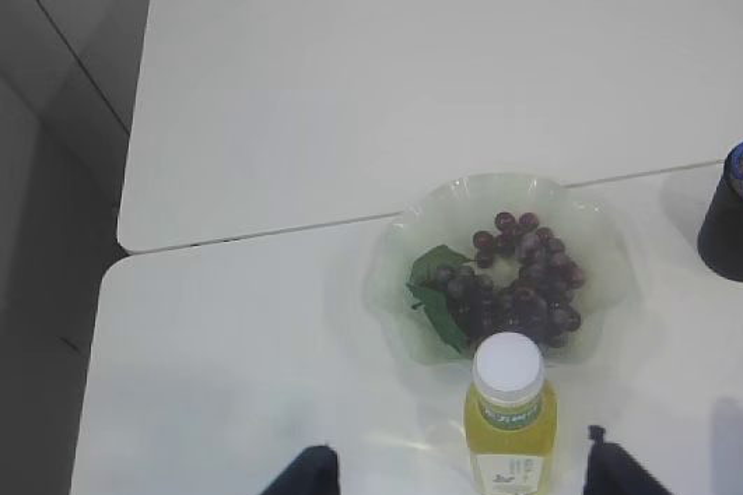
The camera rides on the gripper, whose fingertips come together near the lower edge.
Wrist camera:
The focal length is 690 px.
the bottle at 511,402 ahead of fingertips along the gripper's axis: 24.5 cm
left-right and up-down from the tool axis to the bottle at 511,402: 3.2 cm right / 11.5 cm down
